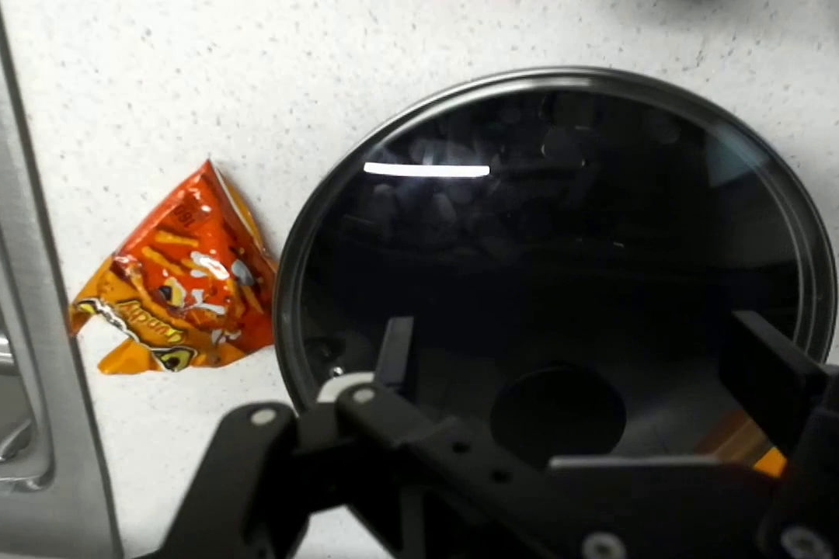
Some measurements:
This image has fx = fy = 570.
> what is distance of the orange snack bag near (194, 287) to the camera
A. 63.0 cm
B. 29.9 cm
B
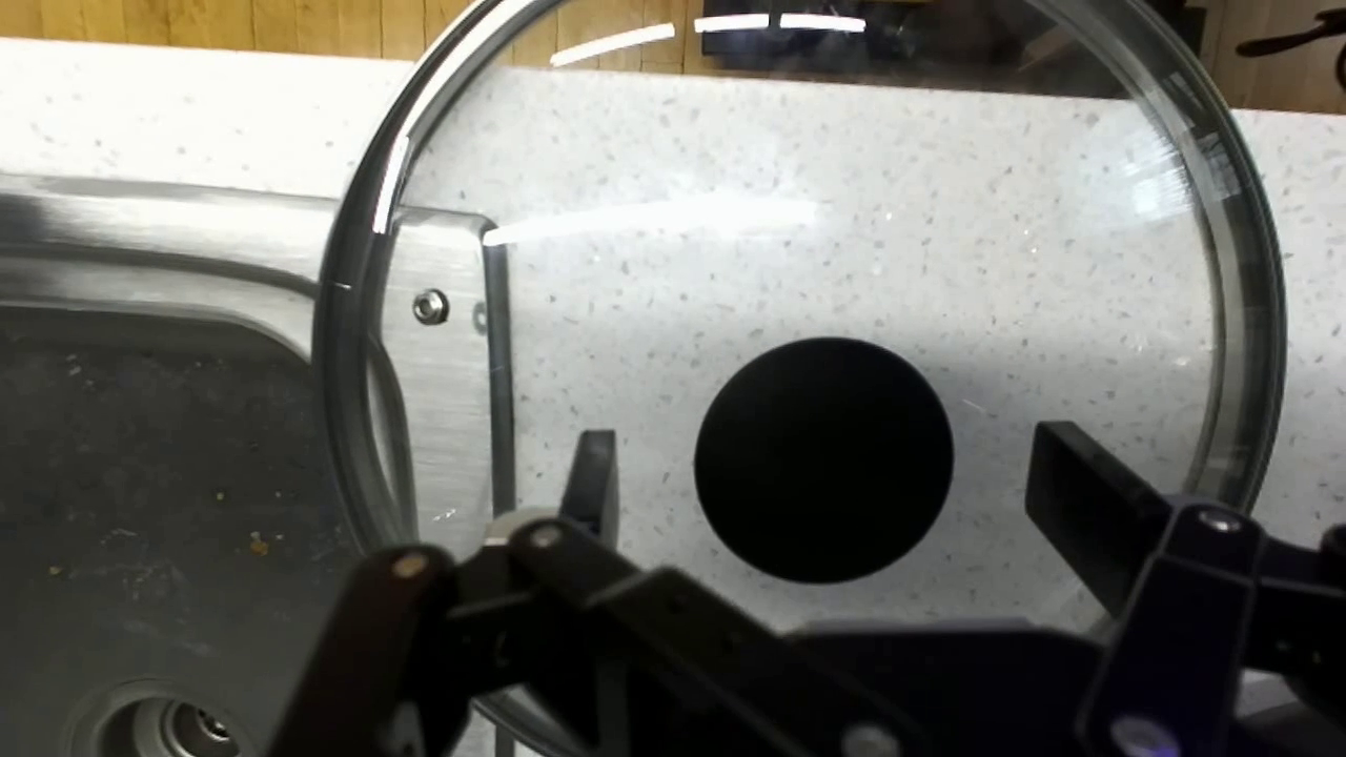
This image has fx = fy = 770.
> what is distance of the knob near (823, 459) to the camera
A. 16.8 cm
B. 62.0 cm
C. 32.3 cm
A
